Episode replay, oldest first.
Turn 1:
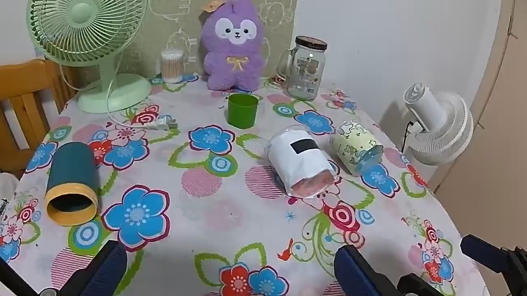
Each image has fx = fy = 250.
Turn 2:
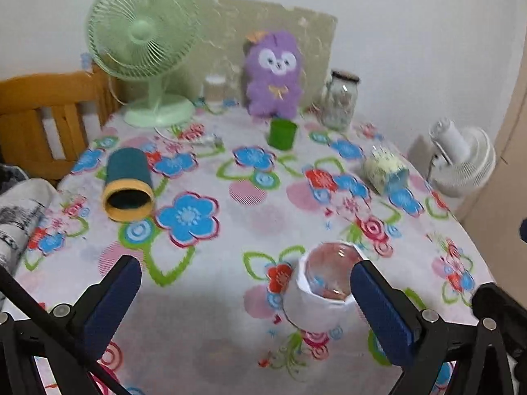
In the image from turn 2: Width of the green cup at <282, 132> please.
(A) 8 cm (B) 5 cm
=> (B) 5 cm
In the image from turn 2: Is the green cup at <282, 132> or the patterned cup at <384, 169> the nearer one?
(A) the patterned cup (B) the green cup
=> (A) the patterned cup
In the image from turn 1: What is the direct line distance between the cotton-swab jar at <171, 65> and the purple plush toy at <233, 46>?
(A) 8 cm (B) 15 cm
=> (B) 15 cm
